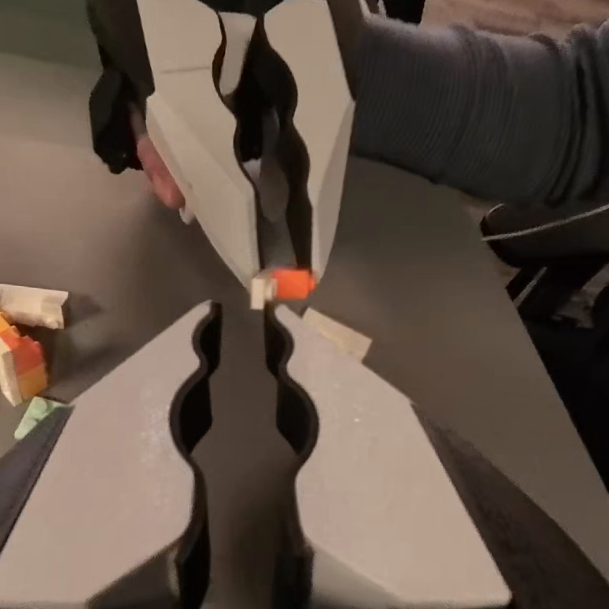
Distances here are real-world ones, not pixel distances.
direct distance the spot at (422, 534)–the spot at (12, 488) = 6.1 cm
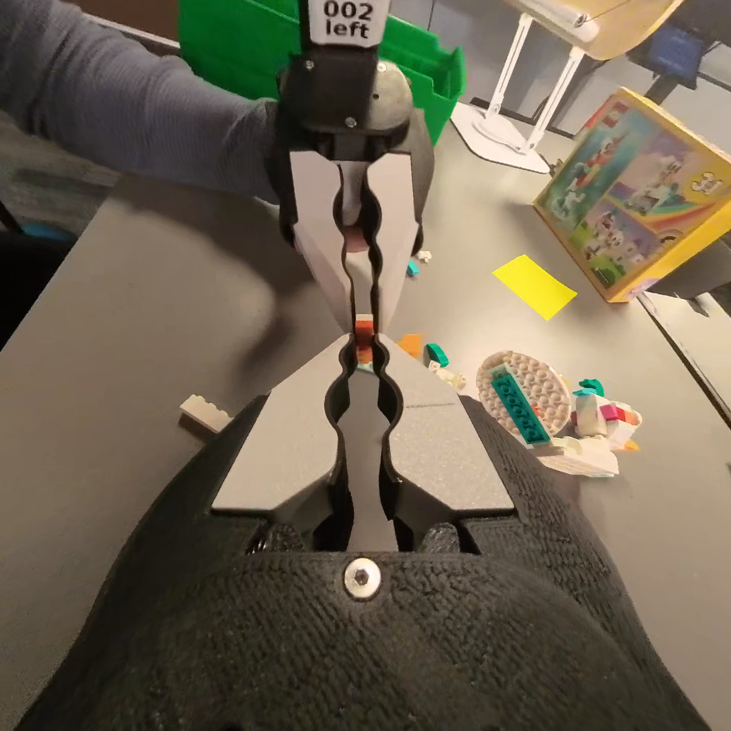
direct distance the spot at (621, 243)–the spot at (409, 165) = 32.4 cm
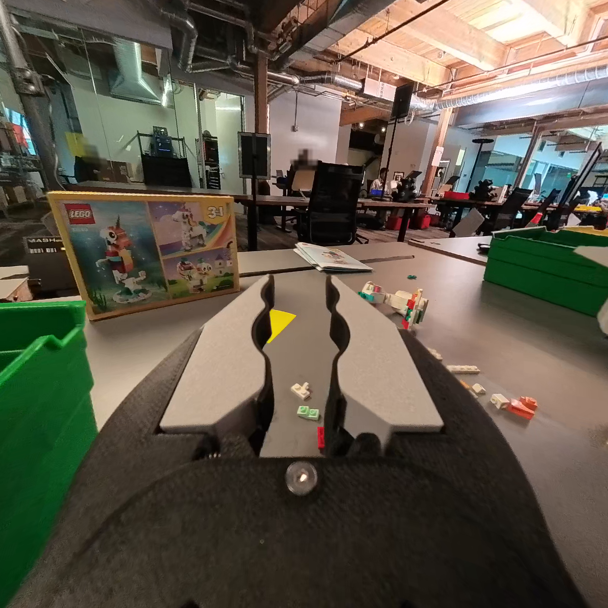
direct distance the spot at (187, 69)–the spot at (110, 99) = 180.8 cm
